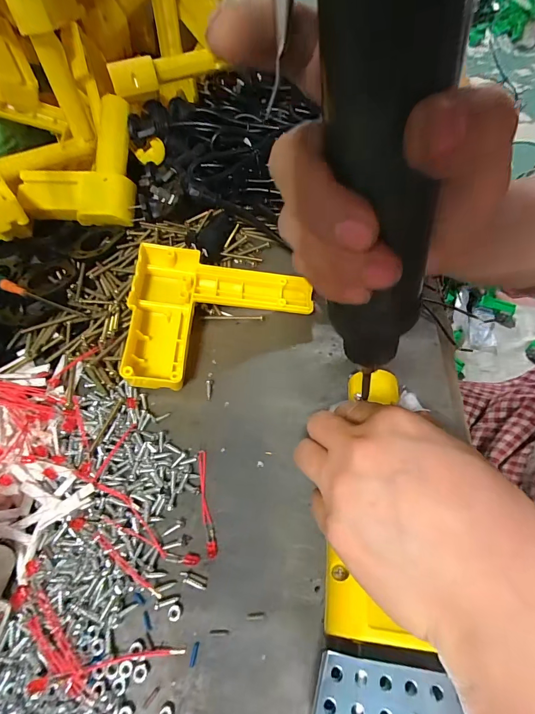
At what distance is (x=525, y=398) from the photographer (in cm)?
31.5

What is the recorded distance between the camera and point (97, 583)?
19.2 cm

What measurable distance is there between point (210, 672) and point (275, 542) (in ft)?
0.22

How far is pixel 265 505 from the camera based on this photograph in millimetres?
219

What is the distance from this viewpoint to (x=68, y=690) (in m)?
0.17

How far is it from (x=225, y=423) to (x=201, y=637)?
120 millimetres

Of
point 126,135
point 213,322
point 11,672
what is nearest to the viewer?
point 11,672

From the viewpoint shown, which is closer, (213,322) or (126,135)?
(213,322)

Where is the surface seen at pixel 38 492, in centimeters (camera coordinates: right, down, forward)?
(-14.5, 8.6, 21.8)

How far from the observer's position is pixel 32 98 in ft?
1.30

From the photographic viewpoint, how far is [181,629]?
7.26 inches

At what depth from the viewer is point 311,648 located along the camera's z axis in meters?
0.17

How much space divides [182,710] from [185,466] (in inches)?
4.62

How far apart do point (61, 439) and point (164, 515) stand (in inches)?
3.78

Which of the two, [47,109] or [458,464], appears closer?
[458,464]

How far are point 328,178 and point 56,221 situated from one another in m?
0.37

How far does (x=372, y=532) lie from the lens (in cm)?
13.7

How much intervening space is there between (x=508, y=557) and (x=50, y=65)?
52.5cm

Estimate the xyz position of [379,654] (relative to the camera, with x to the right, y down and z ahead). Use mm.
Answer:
(44, 117, 135)

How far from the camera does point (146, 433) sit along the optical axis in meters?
0.24

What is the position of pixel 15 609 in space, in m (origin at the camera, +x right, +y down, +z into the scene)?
(-0.139, 0.139, 0.189)

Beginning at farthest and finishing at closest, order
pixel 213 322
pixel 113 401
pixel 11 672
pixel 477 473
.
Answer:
pixel 213 322 → pixel 113 401 → pixel 11 672 → pixel 477 473

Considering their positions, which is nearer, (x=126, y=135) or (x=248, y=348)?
(x=248, y=348)
